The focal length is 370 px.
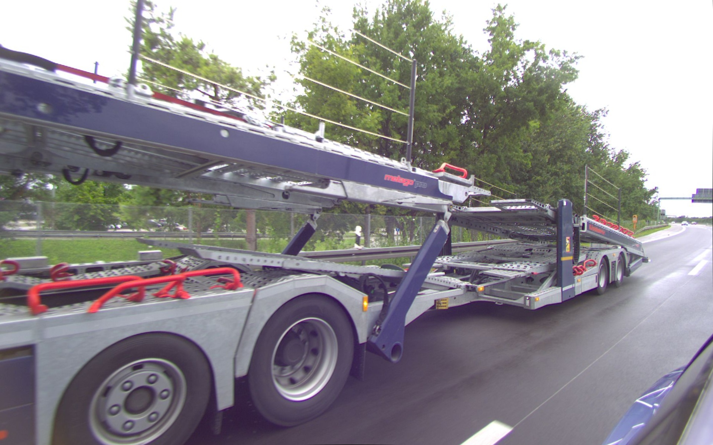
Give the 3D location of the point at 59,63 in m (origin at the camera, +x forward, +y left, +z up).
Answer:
(1.78, 1.41, 0.72)

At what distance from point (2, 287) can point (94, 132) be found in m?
1.96

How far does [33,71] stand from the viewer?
1713 mm

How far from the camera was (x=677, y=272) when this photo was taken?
1073 cm

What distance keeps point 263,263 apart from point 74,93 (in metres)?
3.65

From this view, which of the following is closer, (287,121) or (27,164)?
(287,121)

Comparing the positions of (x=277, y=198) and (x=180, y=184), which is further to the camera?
(x=277, y=198)

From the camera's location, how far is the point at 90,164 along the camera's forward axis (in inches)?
147

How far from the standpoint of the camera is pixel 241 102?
2349 mm

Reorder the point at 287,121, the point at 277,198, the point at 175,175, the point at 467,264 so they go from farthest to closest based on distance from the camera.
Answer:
the point at 467,264, the point at 277,198, the point at 175,175, the point at 287,121

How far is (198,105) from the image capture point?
2.21m

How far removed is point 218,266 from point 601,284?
7329mm

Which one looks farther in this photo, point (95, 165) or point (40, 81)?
point (95, 165)

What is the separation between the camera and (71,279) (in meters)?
3.22

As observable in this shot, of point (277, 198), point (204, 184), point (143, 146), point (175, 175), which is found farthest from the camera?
point (277, 198)

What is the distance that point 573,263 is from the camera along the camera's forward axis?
6.41 m

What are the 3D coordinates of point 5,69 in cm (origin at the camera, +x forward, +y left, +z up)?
(166, 156, 65)

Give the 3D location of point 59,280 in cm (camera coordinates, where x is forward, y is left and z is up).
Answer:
(318, 252, -51)

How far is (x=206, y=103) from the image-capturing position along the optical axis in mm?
2260

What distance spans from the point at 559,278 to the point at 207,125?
6178mm

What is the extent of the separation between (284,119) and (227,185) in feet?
7.74

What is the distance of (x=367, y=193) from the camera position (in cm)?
314

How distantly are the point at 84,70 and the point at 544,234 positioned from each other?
36.7 ft
